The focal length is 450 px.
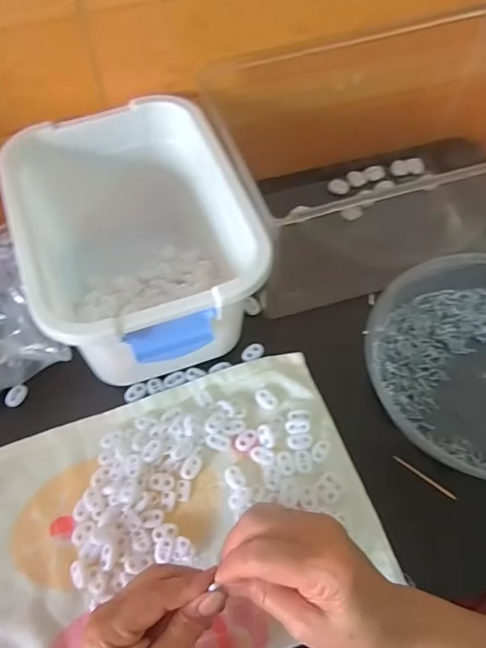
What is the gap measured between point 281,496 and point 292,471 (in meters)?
0.03

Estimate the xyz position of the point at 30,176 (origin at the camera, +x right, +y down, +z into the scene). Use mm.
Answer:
(-209, -134, 466)

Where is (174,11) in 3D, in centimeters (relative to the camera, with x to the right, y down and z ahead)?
(-6.6, -26.6, 47.6)

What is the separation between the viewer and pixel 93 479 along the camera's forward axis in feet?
1.21

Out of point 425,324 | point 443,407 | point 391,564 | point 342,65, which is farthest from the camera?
point 342,65

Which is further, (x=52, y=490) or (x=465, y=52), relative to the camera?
(x=465, y=52)

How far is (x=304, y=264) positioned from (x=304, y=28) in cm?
21.7

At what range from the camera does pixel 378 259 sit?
1.939 feet

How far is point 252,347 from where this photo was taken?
0.46 meters

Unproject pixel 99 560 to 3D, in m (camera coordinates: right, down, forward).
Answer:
(-0.116, 0.193, 0.326)

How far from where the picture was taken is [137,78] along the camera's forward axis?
0.49 metres

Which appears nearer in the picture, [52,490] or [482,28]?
[52,490]

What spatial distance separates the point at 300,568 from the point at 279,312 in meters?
0.30

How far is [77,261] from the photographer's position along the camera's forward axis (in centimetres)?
50.9

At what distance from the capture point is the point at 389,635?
0.23 meters

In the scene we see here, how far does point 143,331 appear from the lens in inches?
13.91

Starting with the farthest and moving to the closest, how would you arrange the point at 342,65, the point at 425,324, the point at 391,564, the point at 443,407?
the point at 342,65 > the point at 425,324 > the point at 443,407 > the point at 391,564

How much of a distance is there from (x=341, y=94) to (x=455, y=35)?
127 millimetres

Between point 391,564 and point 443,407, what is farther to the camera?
point 443,407

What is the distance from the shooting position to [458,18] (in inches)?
21.61

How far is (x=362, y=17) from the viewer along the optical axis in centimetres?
51.5

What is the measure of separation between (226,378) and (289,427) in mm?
78

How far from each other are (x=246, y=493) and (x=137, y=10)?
429 millimetres
